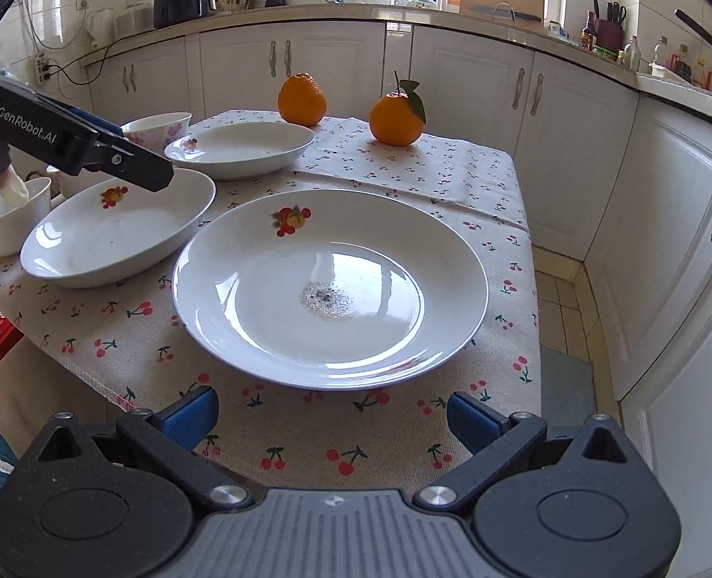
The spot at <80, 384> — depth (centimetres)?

Seen from the camera, the spot at <80, 384> lies at a depth of 16.2cm.

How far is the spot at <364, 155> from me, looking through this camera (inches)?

The range from the camera to the spot at <364, 155> is 17.7in.

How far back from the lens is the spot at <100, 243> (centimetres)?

The spot at <100, 243> has a depth from the camera of 25.0cm.

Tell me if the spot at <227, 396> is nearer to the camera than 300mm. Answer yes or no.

Yes

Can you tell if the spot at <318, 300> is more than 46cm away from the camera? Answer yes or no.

No

